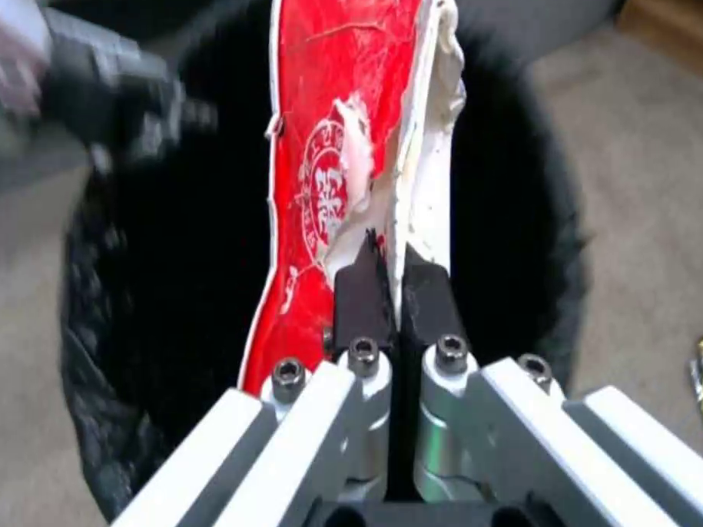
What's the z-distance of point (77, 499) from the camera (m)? 0.431 m
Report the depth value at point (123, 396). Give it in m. 0.188 m
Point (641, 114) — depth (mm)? 849 mm
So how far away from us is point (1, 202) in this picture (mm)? 663 mm
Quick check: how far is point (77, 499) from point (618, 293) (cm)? 78.3 cm
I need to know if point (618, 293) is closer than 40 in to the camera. yep
